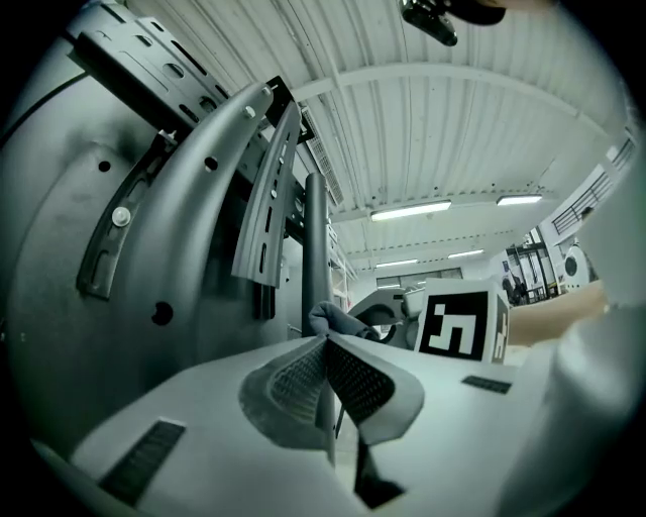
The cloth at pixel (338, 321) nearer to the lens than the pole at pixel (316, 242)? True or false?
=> true
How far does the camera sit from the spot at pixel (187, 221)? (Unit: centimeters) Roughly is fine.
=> 6 centimetres
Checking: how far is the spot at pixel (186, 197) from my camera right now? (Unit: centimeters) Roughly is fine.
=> 6 centimetres
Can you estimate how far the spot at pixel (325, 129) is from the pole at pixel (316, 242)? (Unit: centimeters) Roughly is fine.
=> 167 centimetres
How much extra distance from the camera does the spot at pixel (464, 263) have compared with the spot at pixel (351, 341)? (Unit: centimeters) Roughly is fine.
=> 425 centimetres
